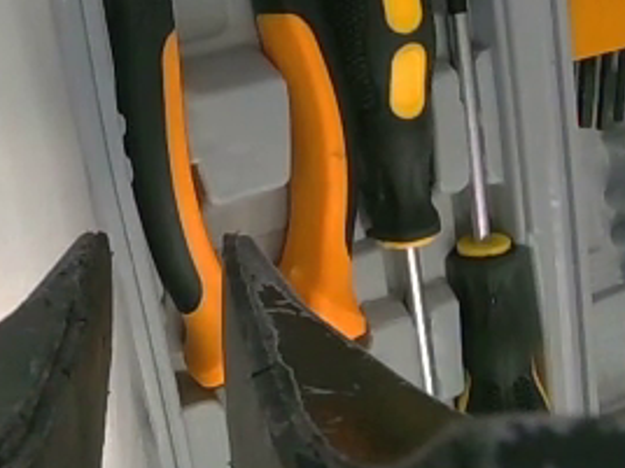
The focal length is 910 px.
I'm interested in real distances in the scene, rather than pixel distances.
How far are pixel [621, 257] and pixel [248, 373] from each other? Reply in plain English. A straight line from pixel [621, 257] to pixel [248, 373] would be 0.225 m long.
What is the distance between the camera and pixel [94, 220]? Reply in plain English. Relative to the camera, pixel [94, 220] sits at a depth of 0.218 m.
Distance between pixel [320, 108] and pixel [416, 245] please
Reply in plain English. Measured point to point, pixel [320, 108] and pixel [416, 245] are 0.047 m apart.
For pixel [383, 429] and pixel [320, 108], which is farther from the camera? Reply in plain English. Out of pixel [383, 429] and pixel [320, 108], the one further from the camera is pixel [320, 108].
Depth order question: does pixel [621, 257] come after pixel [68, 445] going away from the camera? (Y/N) Y
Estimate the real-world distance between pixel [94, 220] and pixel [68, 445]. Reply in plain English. Taking depth into account, pixel [94, 220] and pixel [68, 445] are 0.136 m apart.
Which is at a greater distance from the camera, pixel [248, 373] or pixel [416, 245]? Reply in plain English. From the camera's viewpoint, the farther of pixel [248, 373] and pixel [416, 245] is pixel [416, 245].
